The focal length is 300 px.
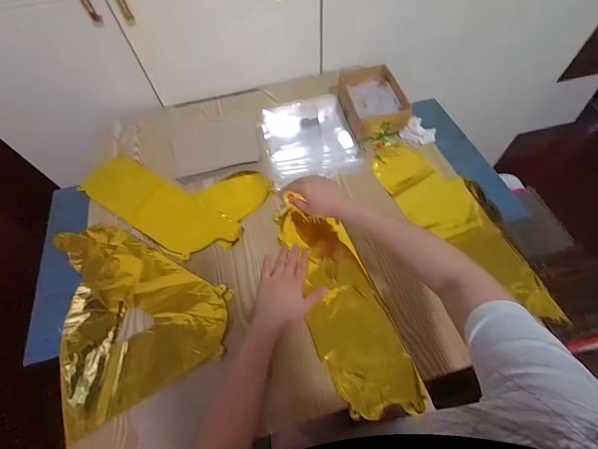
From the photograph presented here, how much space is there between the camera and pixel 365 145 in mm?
712

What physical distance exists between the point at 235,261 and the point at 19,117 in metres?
0.82

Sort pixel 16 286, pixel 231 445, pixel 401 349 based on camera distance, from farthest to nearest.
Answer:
1. pixel 16 286
2. pixel 401 349
3. pixel 231 445

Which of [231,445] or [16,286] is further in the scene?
[16,286]

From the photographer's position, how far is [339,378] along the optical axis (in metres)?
0.47

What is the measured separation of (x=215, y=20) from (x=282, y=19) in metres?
0.17

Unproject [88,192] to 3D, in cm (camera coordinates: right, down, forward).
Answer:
(-47.8, -7.4, 67.9)

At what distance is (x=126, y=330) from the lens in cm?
52.5

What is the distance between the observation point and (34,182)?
0.93 m

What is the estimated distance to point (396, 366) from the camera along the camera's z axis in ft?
1.58

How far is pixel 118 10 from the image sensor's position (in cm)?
63.2

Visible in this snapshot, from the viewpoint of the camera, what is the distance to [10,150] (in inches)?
33.95

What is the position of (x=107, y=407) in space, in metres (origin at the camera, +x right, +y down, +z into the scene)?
(-0.299, 0.285, 0.466)

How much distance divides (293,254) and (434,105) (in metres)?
0.54

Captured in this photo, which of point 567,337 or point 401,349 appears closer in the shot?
point 401,349

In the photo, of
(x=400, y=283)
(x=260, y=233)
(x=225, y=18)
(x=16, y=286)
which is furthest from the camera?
(x=16, y=286)

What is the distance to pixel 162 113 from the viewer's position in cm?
82.1

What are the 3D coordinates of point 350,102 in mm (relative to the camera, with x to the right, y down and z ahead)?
(123, -293, 718)

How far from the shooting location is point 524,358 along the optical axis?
0.28m

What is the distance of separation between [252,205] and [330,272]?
0.22 meters

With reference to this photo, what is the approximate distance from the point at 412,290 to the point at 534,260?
1.962ft

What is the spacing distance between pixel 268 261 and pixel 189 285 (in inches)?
6.01

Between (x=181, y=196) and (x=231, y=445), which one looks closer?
(x=231, y=445)
